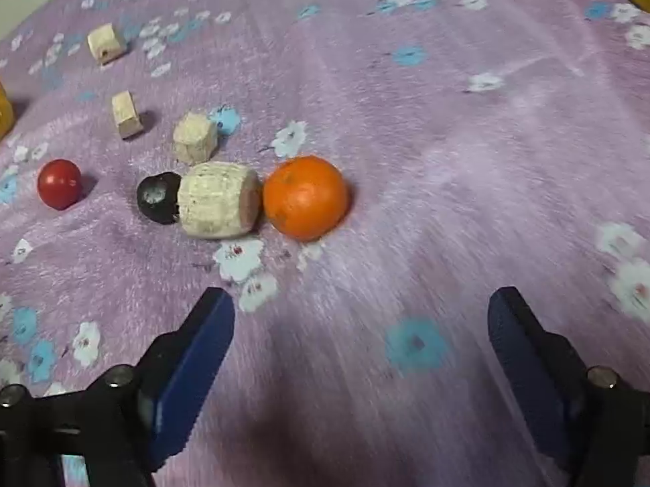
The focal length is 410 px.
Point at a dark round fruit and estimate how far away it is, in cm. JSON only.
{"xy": [157, 195], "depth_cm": 17.3}
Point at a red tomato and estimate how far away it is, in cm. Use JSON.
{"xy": [60, 179], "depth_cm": 18.2}
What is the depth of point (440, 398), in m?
0.118
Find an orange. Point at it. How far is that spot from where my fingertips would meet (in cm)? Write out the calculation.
Where the fingertips would meet: pixel (362, 301), depth ≈ 12.9 cm
Orange: pixel (305, 195), depth ≈ 15.6 cm
Forward = object depth - fingertip depth = 15.6 - 12.9 = 2.7 cm
Right of the fingertips ≈ -2.1 cm
Down from the fingertips ≈ -3.4 cm
Straight-line distance = √(forward² + right² + down²) = √(2.7² + (-2.1)² + (-3.4)²) = 4.8 cm
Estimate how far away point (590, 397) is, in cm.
6.2
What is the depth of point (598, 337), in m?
0.116
